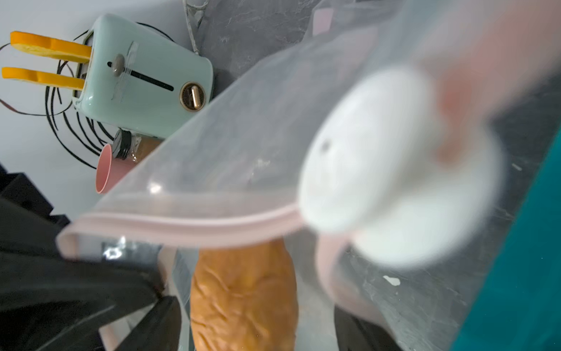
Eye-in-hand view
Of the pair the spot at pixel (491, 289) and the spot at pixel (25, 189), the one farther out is the spot at pixel (25, 189).
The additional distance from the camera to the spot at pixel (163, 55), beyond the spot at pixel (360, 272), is 3.5 inches.
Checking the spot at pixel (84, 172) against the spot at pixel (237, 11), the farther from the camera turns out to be the spot at pixel (84, 172).
